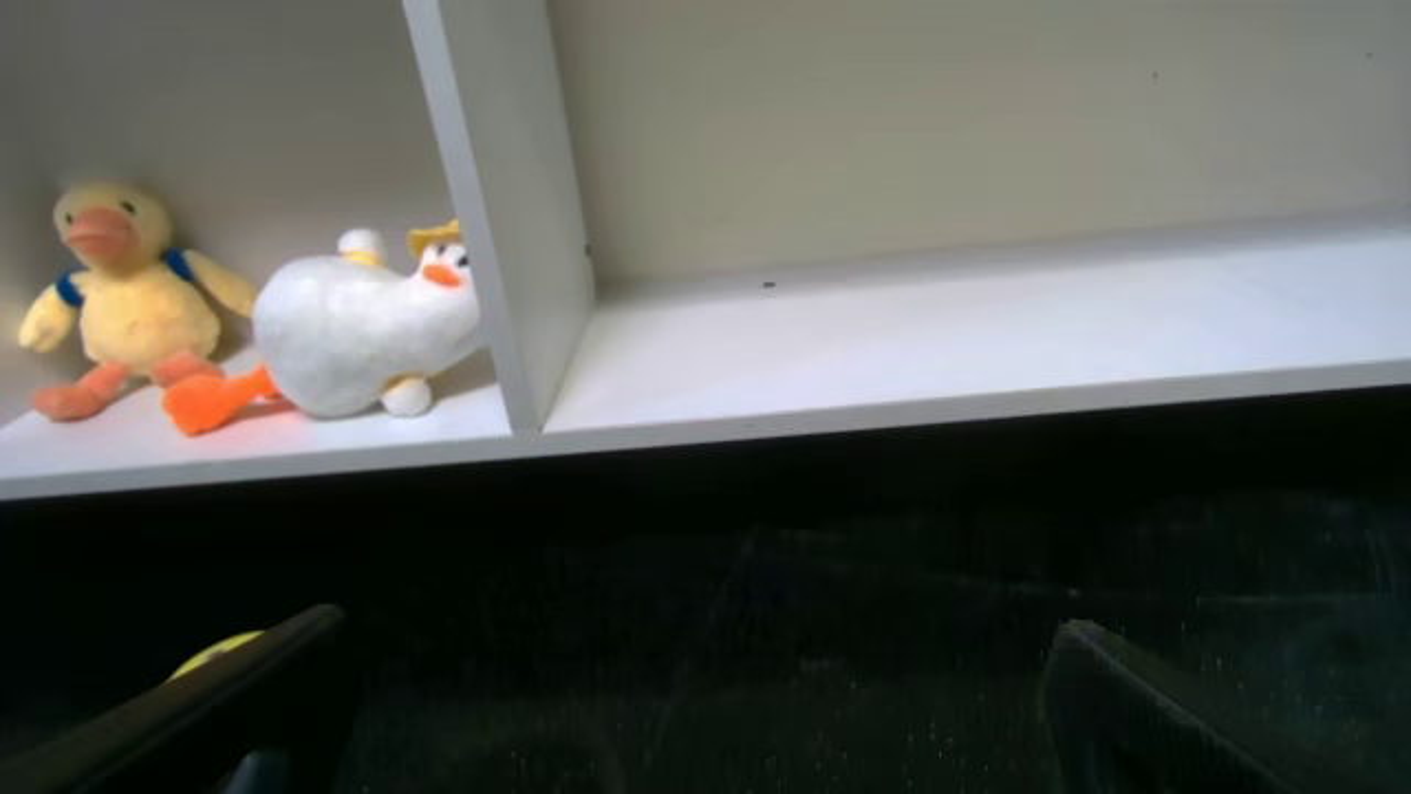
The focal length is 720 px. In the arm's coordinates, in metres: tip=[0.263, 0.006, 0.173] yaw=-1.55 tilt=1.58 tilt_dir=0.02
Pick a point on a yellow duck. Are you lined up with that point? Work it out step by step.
Yellow duck: pixel (148, 327)
Spot straight below the gripper: below the image
Gap right in the image ≈ -0.322 m
Gap up in the image ≈ 0.293 m
Image right, in the arm's axes = (cos(yaw), sin(yaw)) = (cos(-1.55), sin(-1.55)) = (0.021, -1.000)
Image up, in the arm's axes = (-sin(yaw), cos(yaw)) = (1.000, 0.021)
Move = gap right × image right + gap up × image up = -0.322 × (0.021, -1.000) + 0.293 × (1.000, 0.021) = (0.286, 0.328) m
Target = tip + move = (0.263, 0.006) + (0.286, 0.328) = (0.549, 0.334) m
Distance to move = √(0.286² + 0.328²) = 0.435 m
Lined up (within 0.02 m)? 0.435 ≥ 0.02, so no
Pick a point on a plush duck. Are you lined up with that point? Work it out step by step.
Plush duck: pixel (364, 329)
Spot straight below the gripper: below the image
Gap right in the image ≈ -0.158 m
Gap up in the image ≈ 0.220 m
Image right, in the arm's axes = (cos(yaw), sin(yaw)) = (cos(-1.55), sin(-1.55)) = (0.021, -1.000)
Image up, in the arm's axes = (-sin(yaw), cos(yaw)) = (1.000, 0.021)
Move = gap right × image right + gap up × image up = -0.158 × (0.021, -1.000) + 0.220 × (1.000, 0.021) = (0.217, 0.163) m
Target = tip + move = (0.263, 0.006) + (0.217, 0.163) = (0.480, 0.169) m
Distance to move = √(0.217² + 0.163²) = 0.271 m
Lined up (within 0.02 m)? 0.271 ≥ 0.02, so no
